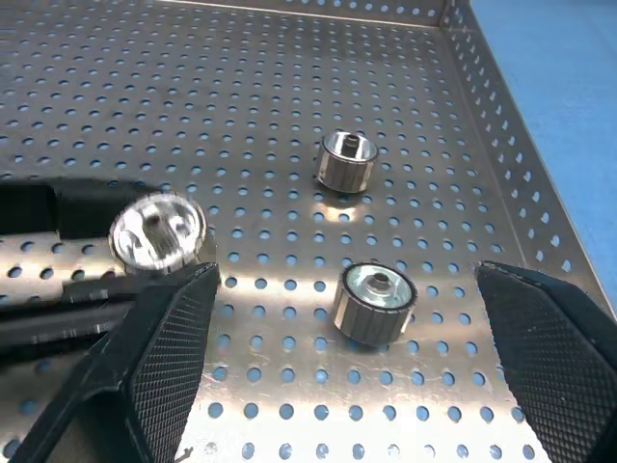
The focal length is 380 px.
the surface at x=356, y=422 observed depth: 177 mm
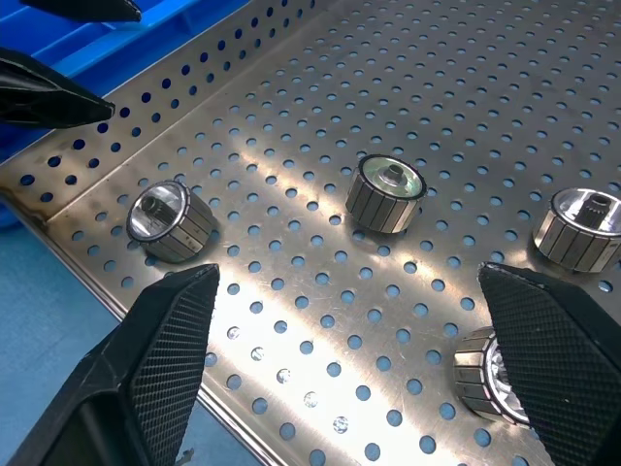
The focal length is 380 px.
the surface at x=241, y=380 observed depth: 181 mm
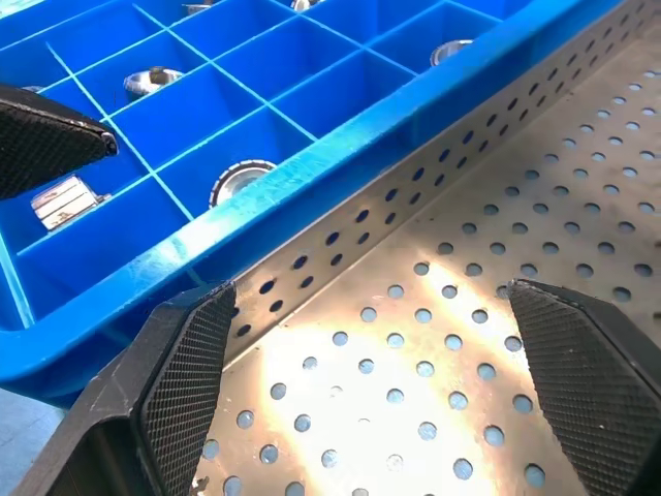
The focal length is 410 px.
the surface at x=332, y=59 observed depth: 218 mm
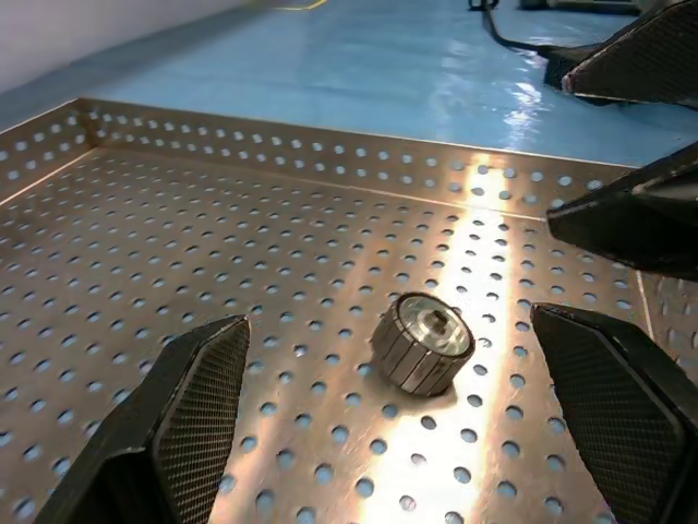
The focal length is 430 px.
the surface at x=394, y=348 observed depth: 182 mm
